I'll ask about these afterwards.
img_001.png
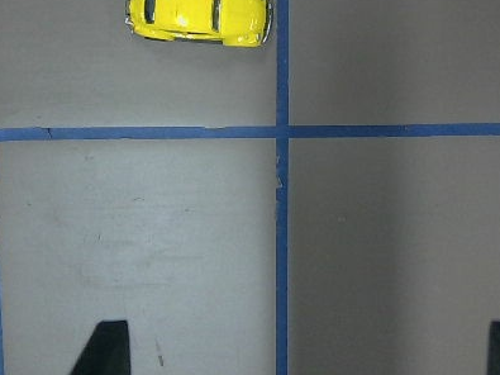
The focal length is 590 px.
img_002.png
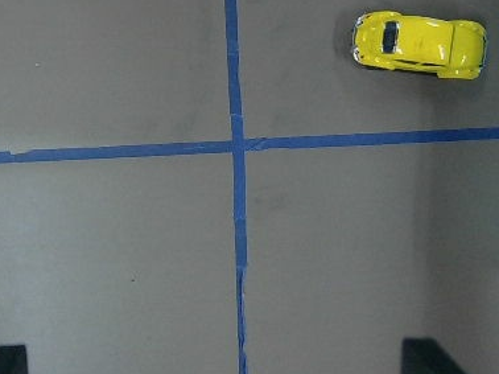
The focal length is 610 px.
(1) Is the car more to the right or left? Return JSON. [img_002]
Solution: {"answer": "right"}
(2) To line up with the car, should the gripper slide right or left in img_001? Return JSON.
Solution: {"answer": "left"}
